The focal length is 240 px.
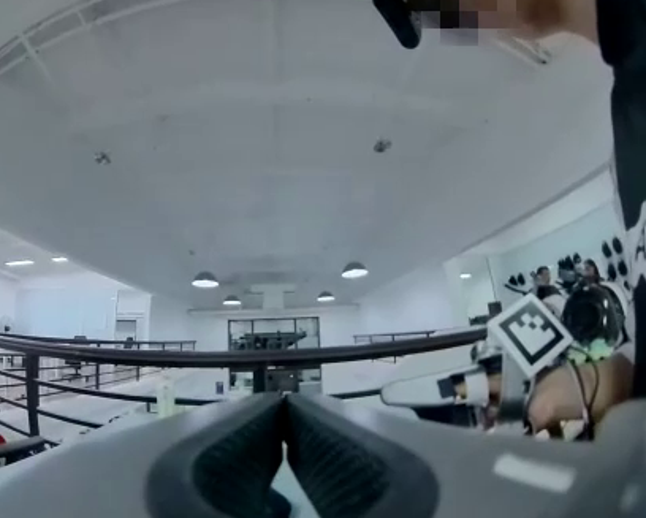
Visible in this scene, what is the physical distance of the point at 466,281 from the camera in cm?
493.1

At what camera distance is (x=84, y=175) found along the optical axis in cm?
232.8

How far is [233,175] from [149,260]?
109.76 inches

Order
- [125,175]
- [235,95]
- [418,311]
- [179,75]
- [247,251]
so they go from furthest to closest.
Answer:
[247,251] → [418,311] → [125,175] → [235,95] → [179,75]

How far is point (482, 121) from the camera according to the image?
9.566ft

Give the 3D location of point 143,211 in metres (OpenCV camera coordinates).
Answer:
(-3.441, -0.997, 3.819)

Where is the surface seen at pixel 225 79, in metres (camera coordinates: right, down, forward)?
(-0.954, -1.935, 2.096)

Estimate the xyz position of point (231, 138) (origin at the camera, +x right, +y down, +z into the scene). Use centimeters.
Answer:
(-116.5, -163.9, 287.8)

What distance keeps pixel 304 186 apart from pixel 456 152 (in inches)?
99.79

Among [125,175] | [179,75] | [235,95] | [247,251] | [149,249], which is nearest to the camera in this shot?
[179,75]

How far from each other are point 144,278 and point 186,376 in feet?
10.62

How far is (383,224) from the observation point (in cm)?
555.7

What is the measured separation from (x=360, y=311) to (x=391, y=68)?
6029 millimetres

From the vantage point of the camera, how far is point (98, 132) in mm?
2096

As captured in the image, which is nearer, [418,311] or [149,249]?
[149,249]

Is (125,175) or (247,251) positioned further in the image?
(247,251)

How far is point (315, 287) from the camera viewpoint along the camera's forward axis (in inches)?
283.07

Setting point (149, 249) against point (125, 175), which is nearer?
point (125, 175)

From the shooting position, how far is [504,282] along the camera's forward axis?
456.0 centimetres

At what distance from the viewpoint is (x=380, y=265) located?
6.02 metres

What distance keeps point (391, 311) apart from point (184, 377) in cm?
590.4

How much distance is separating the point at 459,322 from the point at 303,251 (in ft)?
13.58

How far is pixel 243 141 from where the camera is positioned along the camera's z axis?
2.97 m
